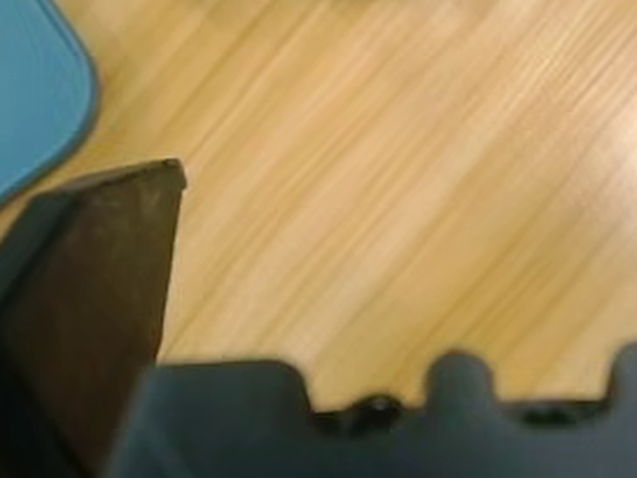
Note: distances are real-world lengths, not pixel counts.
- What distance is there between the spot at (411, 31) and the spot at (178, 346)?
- Roughly 16.1 cm.
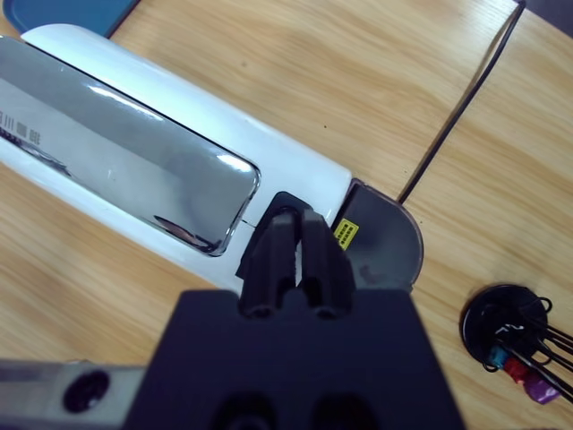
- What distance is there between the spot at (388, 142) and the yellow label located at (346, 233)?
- Roughly 20.6 cm.
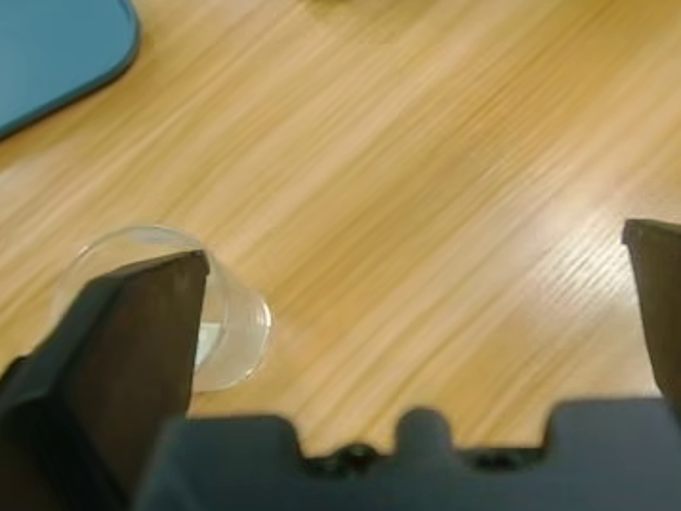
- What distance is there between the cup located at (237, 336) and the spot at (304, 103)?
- Roughly 15.0 cm.
